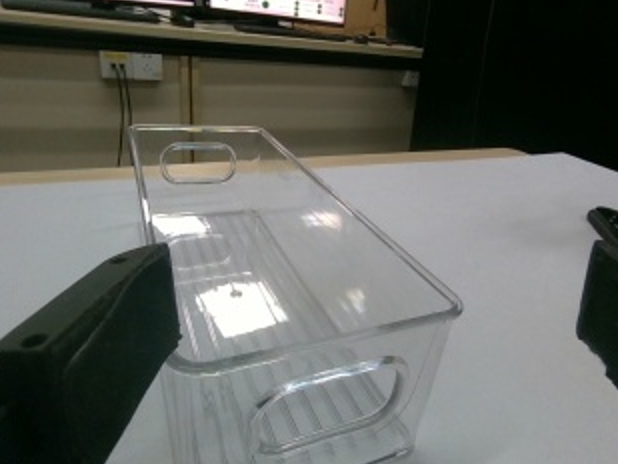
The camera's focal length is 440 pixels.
Operator: Am I right that the bin at 311,323 is closer to the camera than pixel 121,41, or not? Write 1 for yes and 0 for no.
Robot: 1
Operator: Find the depth of pixel 7,247. [centimeters]
Robot: 30.7 centimeters
Operator: Need to know the nearer one: pixel 99,301 or pixel 461,107.
Robot: pixel 99,301
Operator: Where along the depth axis is pixel 393,265, counting from the camera? [centimeters]
Robot: 18.6 centimeters
Operator: Estimate how far from the lens pixel 95,83 is. [centimeters]
Robot: 132.7 centimeters
Operator: please estimate depth for pixel 31,99
[centimeters]
Robot: 127.0 centimeters
